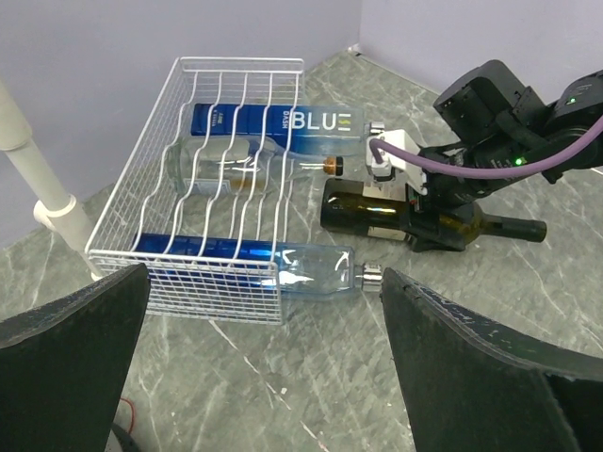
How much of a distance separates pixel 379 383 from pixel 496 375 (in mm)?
428

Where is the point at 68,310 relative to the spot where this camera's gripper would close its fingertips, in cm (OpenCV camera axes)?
(-4.2, 0.2, -5.4)

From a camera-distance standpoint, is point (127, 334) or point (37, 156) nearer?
point (127, 334)

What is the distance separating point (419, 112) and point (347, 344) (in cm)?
47.4

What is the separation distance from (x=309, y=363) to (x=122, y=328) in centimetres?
39.2

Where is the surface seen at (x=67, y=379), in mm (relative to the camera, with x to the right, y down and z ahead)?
(-53, 35, 89)

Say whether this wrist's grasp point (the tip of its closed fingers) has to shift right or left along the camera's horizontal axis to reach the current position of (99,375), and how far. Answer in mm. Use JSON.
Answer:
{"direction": "left", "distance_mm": 40}

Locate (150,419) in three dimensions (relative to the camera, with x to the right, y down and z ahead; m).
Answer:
(-0.170, 0.218, 0.445)

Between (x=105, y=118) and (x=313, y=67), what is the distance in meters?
0.45

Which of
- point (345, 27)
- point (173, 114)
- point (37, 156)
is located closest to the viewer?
point (37, 156)

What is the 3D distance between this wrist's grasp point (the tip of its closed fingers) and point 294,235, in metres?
0.45

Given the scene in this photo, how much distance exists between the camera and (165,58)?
2.047 ft

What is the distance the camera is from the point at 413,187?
470 millimetres

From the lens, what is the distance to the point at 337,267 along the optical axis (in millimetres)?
485

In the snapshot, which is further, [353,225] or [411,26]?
[411,26]

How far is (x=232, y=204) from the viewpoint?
630mm

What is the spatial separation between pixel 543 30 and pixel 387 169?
1.432ft

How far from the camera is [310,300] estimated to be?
0.54m

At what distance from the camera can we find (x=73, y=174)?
616mm

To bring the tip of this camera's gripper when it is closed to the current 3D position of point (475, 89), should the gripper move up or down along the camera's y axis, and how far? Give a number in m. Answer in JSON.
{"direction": "up", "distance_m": 0.144}

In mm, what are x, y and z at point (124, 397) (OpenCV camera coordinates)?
(-206, 201, 460)

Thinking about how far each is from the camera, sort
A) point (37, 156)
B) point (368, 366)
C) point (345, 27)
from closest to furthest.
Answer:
point (37, 156)
point (368, 366)
point (345, 27)

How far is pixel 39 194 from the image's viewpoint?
38.7 centimetres

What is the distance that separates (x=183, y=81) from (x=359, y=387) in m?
0.52

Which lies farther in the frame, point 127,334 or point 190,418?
point 190,418

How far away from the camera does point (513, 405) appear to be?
69mm

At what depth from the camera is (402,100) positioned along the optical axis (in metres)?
0.79
